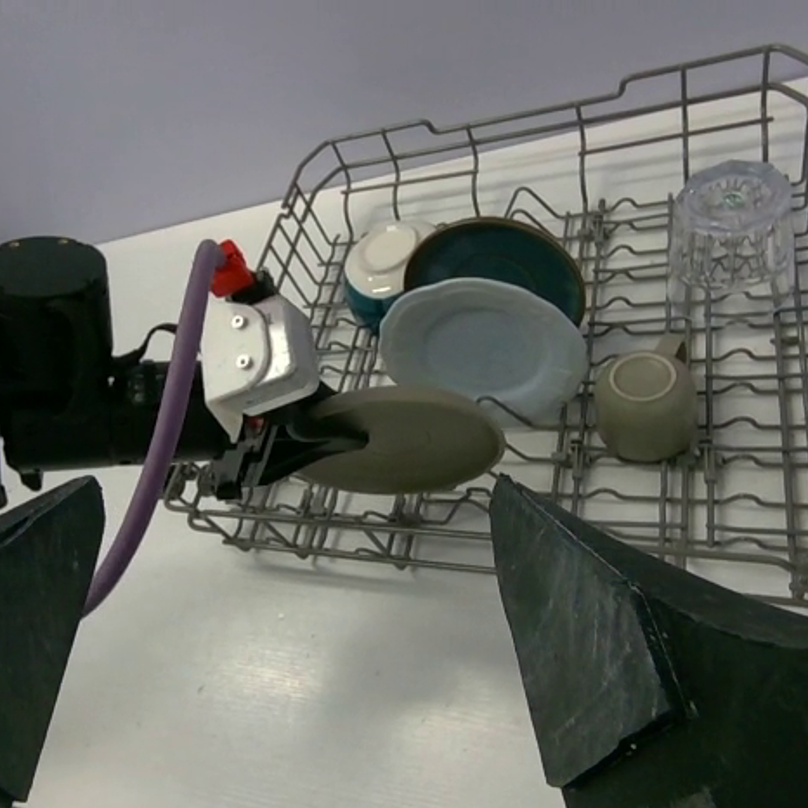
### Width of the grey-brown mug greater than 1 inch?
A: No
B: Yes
B

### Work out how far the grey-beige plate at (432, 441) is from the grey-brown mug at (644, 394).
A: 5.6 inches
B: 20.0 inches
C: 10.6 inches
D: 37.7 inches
A

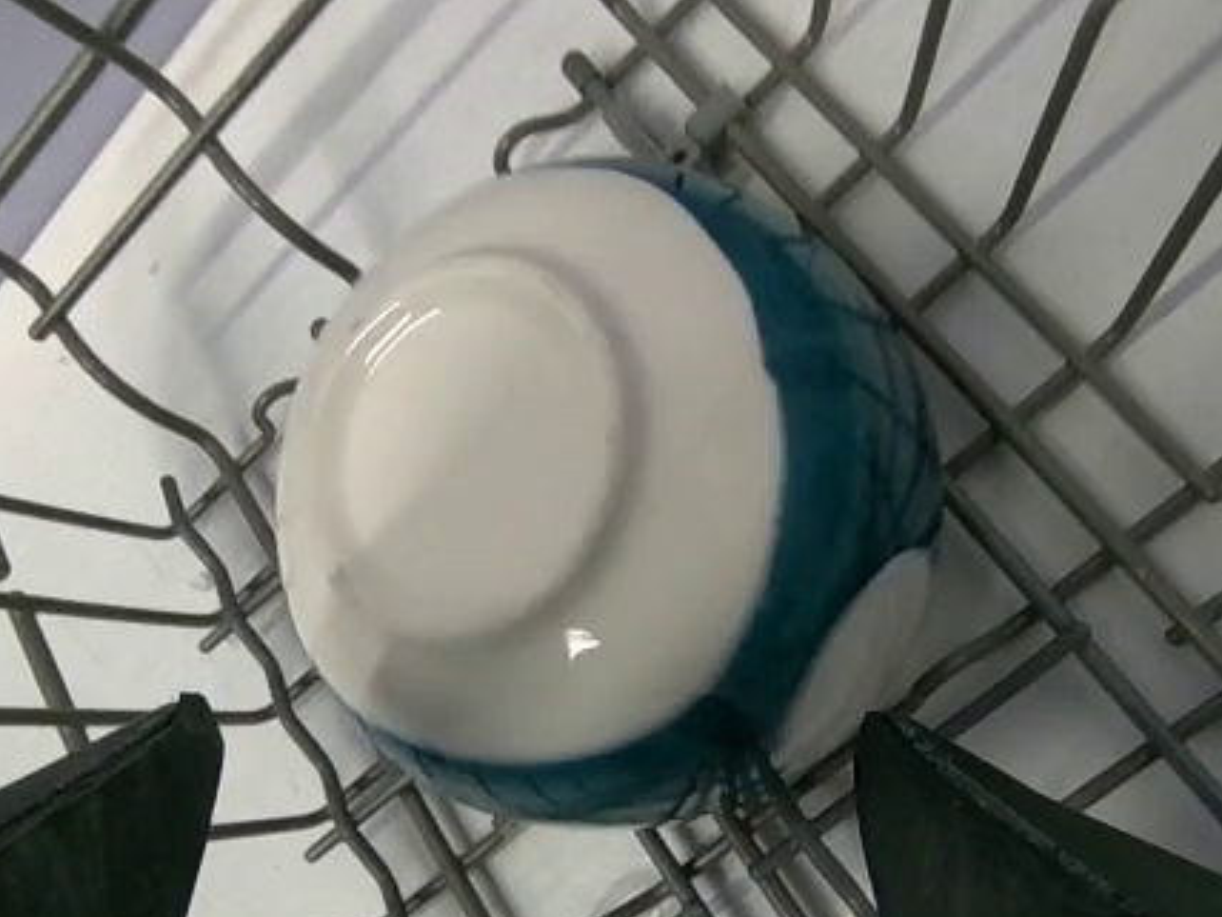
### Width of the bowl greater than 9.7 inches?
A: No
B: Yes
A

